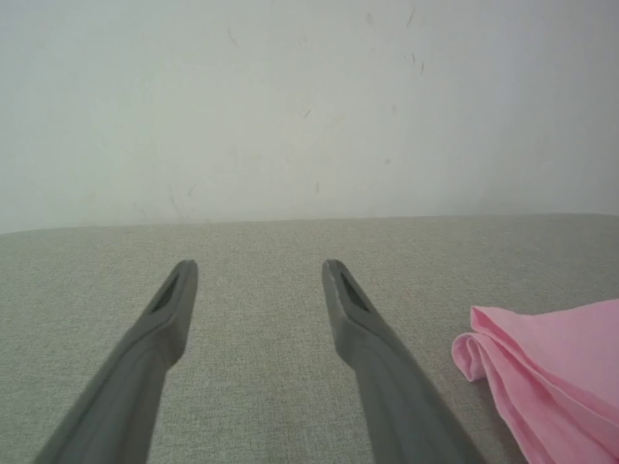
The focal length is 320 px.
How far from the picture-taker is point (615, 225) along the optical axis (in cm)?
47.0

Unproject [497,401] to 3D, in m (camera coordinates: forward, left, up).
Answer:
(0.191, -0.105, -0.095)

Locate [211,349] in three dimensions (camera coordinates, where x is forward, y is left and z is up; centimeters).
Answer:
(22.7, 7.1, -8.6)

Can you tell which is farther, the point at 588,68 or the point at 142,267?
the point at 588,68

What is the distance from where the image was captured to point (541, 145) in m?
0.630

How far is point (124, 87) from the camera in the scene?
0.419m

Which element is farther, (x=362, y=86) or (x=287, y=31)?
(x=362, y=86)

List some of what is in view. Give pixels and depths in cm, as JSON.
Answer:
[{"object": "garment", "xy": [582, 367], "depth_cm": 19.9}]

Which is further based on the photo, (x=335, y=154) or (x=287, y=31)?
(x=335, y=154)

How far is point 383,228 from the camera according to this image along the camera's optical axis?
1.389ft

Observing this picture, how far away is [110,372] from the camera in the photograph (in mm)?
61

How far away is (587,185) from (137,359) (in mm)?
898

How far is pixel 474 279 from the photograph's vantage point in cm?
32.8

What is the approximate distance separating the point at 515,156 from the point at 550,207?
6.69 inches

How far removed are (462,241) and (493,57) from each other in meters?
0.327

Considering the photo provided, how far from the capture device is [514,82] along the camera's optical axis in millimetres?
548

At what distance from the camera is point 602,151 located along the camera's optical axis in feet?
2.195

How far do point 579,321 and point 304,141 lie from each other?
1.334ft
